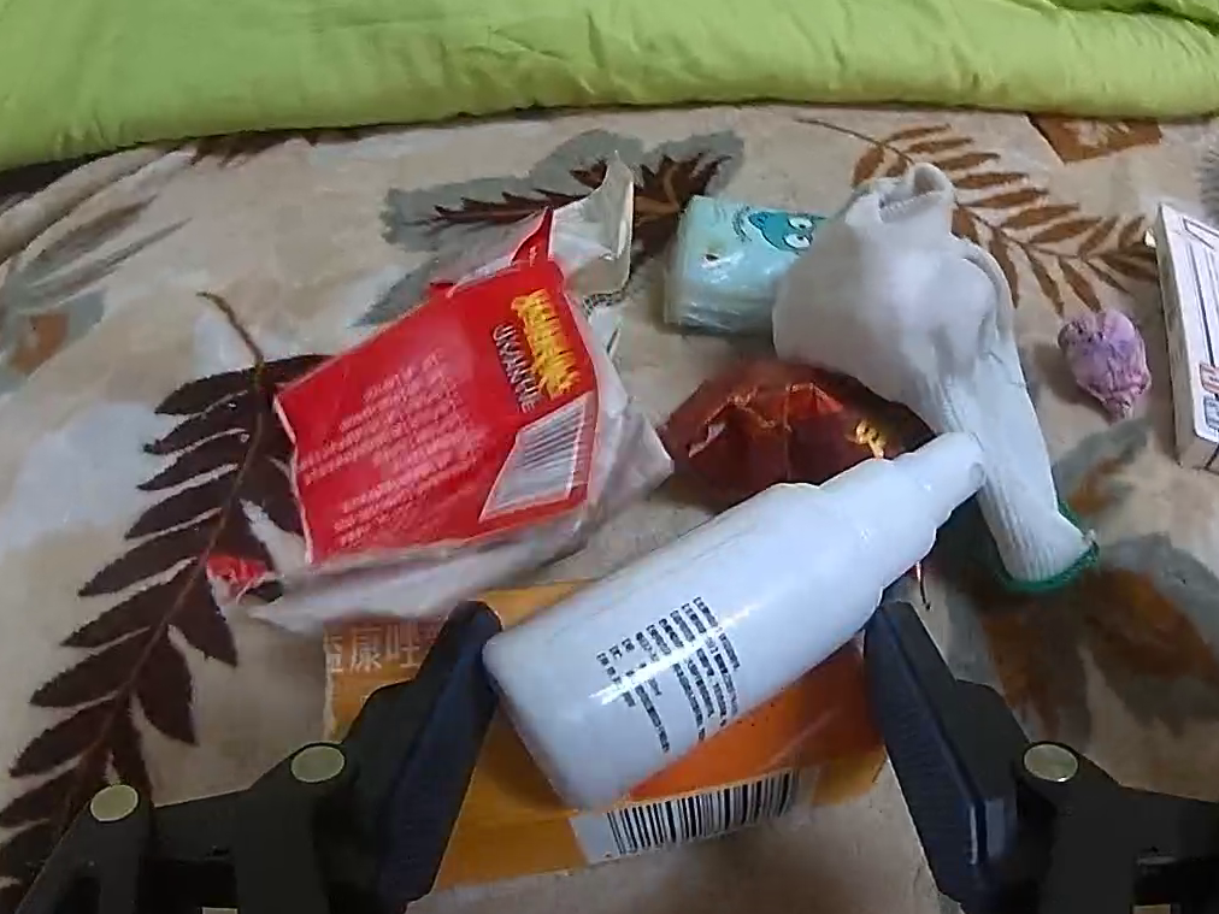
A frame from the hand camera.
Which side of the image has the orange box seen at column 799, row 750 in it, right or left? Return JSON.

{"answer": "right"}

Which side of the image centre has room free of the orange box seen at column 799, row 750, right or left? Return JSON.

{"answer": "left"}

